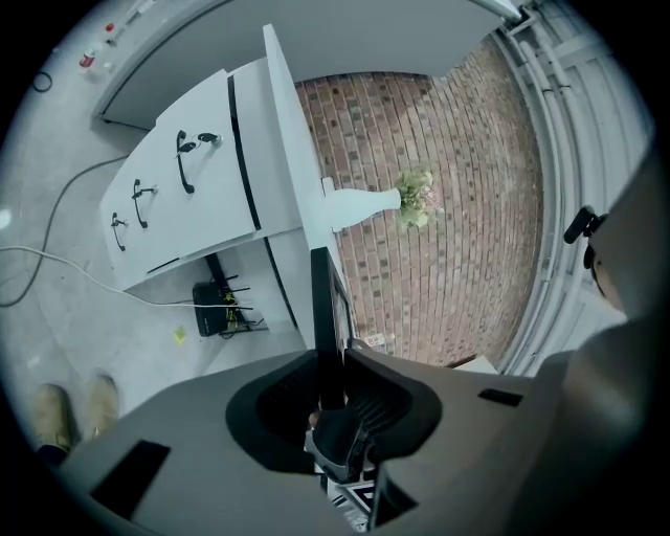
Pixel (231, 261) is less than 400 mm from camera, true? no
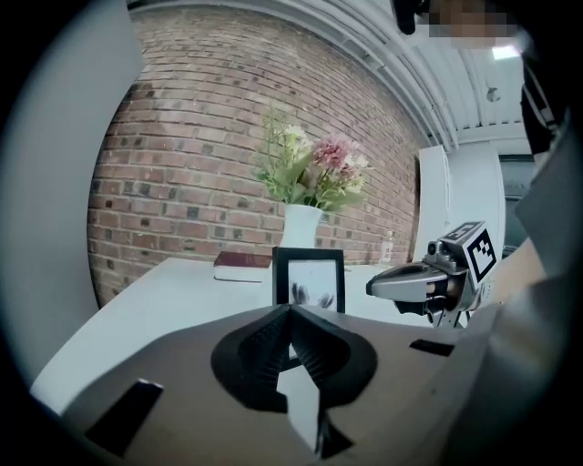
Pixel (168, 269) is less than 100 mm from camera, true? no
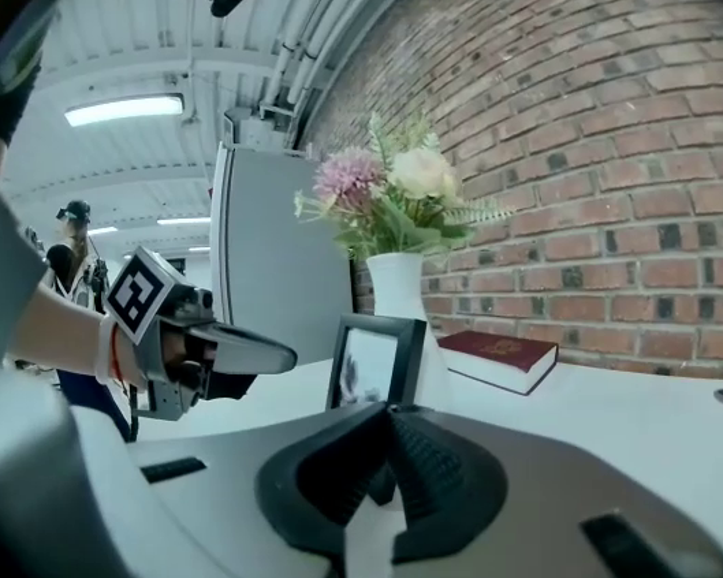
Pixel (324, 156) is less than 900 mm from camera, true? no
